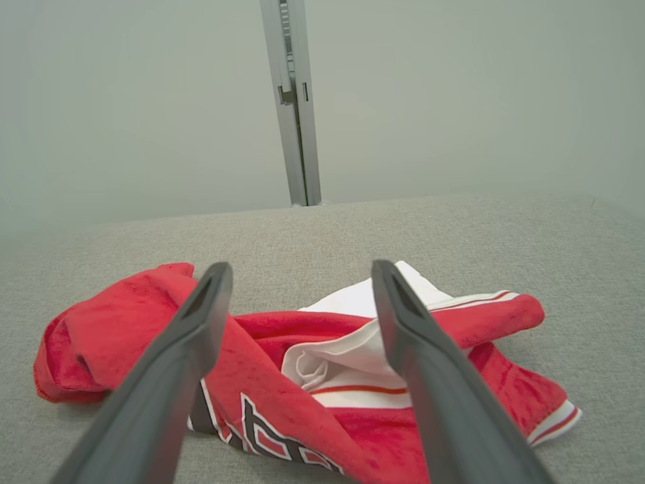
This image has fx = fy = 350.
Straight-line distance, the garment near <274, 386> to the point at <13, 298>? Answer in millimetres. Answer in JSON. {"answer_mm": 377}
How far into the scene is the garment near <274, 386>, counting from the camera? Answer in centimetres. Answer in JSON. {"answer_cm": 18.5}
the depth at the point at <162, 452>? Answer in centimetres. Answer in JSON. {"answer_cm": 5.8}
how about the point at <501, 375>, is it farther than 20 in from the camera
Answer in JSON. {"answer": false}
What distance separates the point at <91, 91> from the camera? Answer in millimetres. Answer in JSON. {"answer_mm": 707}
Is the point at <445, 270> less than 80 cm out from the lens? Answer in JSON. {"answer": true}
